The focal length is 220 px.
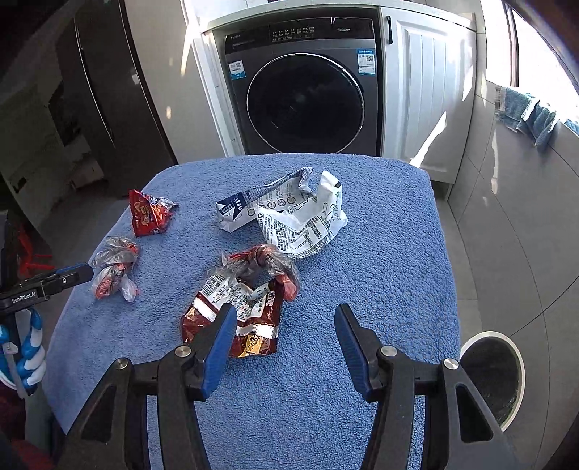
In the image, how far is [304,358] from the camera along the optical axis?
0.178 m

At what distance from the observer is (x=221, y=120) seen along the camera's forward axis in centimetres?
85.4

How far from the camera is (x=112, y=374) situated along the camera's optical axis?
5.4 cm

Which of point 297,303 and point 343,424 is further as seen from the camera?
point 297,303

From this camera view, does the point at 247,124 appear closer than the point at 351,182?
No

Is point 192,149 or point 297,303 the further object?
point 192,149

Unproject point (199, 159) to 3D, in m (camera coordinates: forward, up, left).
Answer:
(1.010, 0.469, 0.438)

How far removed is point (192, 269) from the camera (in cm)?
26.4

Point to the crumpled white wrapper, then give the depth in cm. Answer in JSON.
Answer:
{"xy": [300, 220], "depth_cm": 25.7}

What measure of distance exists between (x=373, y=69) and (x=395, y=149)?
1.234 feet

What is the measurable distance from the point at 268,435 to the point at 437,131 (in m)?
1.079

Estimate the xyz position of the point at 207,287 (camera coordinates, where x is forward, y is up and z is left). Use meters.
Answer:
(0.217, -0.037, 0.080)

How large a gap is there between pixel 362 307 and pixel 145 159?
1.495 m

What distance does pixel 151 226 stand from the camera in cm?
31.8

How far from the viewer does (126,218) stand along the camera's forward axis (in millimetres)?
377

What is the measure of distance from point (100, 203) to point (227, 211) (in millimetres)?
2374

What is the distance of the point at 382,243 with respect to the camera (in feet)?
0.791

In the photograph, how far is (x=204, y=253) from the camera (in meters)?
0.278

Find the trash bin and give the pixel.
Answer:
(494, 379)
